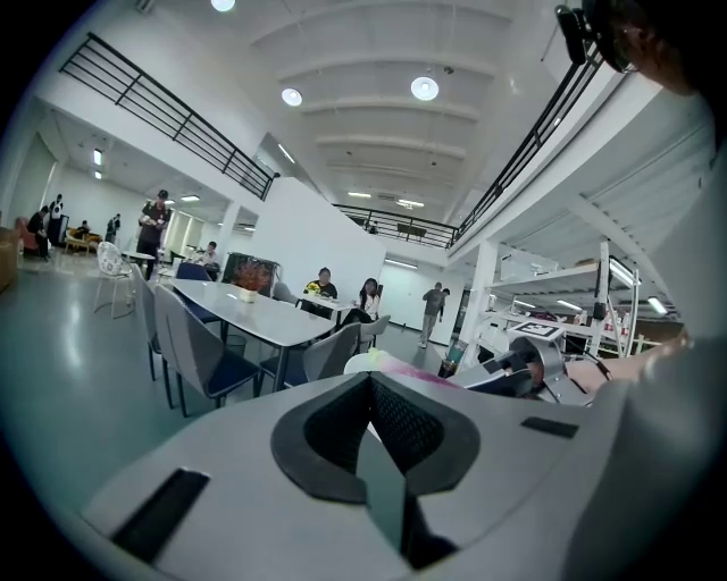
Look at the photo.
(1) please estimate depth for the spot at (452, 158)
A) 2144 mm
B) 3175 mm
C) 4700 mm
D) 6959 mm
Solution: C
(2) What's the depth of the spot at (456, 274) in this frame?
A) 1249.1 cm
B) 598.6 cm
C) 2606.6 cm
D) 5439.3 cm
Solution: B
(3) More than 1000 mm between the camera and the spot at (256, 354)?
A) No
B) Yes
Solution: B
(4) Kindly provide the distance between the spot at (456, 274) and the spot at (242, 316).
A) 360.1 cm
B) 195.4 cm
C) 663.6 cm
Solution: C
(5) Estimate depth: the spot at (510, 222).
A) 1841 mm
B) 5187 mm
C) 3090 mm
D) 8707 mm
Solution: A
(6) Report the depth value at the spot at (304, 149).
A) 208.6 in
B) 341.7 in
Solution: A
